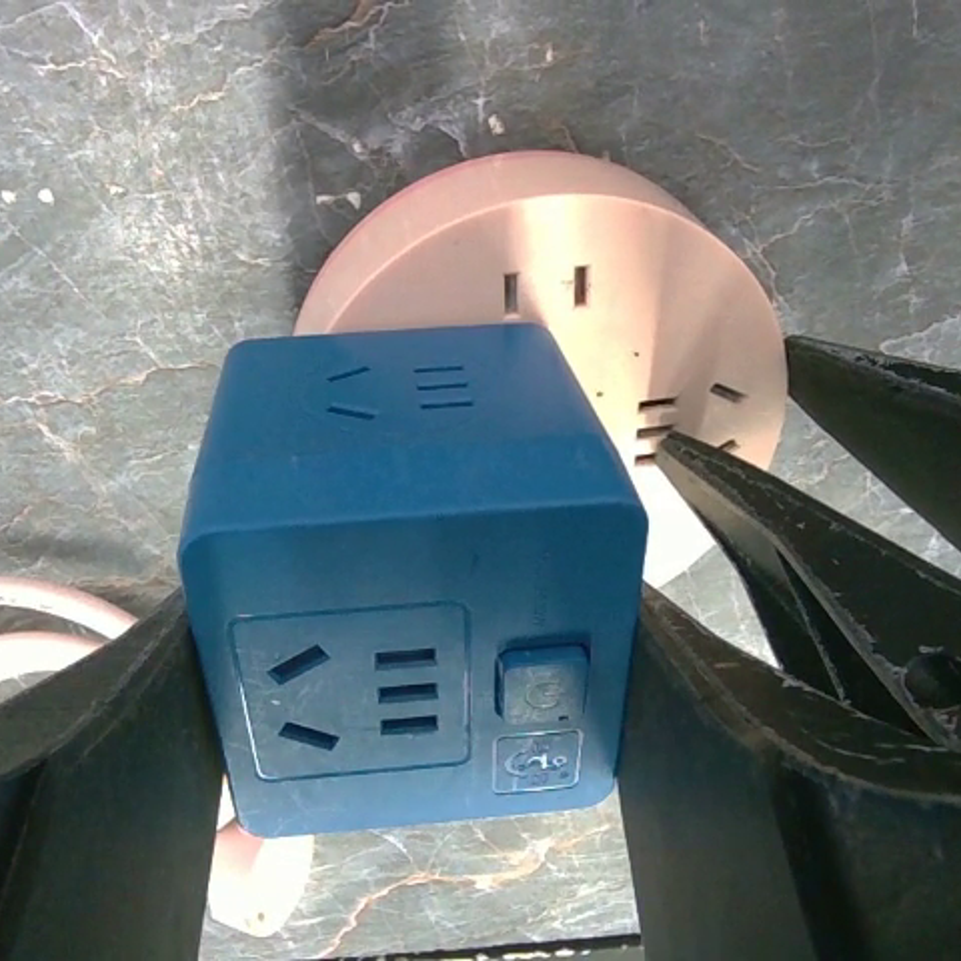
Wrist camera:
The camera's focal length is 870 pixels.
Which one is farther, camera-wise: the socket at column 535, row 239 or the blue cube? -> The socket is farther.
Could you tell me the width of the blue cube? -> Maybe 0.057 metres.
